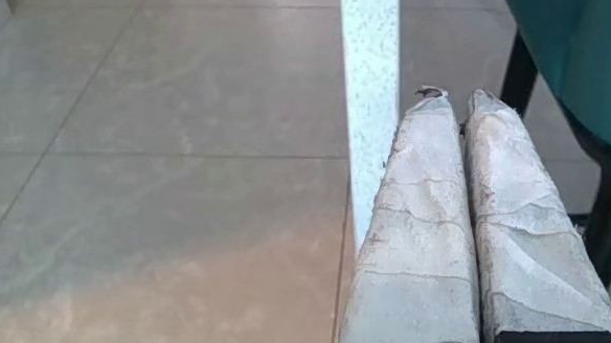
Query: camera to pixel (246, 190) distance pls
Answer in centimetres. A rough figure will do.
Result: About 131 centimetres.
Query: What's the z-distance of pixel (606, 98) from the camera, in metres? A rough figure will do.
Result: About 0.47 metres.
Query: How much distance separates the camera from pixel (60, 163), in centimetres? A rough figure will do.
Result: About 141 centimetres.
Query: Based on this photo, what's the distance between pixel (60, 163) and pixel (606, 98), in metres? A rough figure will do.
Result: About 1.17 metres.
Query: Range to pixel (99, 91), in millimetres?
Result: About 1596 millimetres.
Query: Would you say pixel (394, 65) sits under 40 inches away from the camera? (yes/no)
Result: Yes.
